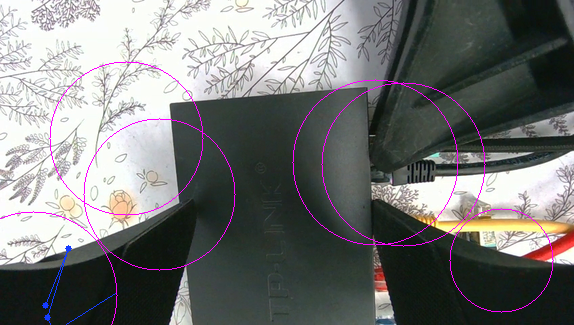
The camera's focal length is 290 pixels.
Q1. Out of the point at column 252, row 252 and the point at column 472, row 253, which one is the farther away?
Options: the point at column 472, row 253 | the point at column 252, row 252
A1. the point at column 252, row 252

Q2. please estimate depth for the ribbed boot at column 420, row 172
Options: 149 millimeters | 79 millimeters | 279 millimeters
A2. 149 millimeters

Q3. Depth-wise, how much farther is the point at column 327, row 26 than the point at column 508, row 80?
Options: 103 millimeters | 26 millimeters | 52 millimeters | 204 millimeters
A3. 52 millimeters

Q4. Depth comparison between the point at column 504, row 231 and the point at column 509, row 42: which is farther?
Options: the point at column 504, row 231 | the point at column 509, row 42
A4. the point at column 504, row 231

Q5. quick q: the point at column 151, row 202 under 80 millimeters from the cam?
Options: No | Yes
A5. No

